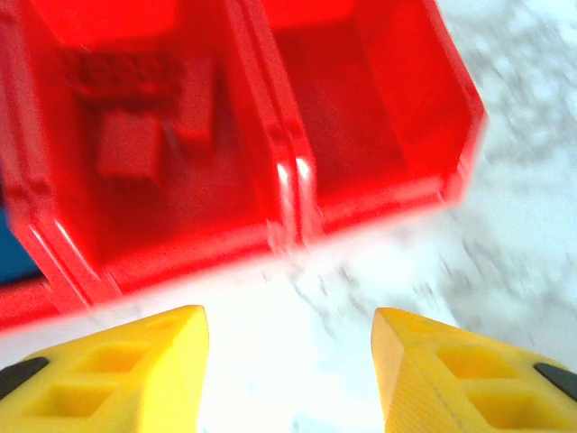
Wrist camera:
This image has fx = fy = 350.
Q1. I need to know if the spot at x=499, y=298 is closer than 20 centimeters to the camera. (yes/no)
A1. no

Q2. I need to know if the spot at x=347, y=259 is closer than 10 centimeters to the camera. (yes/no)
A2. no

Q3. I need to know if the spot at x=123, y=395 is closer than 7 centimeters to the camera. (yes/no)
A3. yes

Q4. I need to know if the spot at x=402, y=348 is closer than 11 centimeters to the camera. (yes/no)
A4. yes

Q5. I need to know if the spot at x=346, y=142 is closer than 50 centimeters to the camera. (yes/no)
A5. yes

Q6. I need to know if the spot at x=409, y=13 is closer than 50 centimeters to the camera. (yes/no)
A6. yes

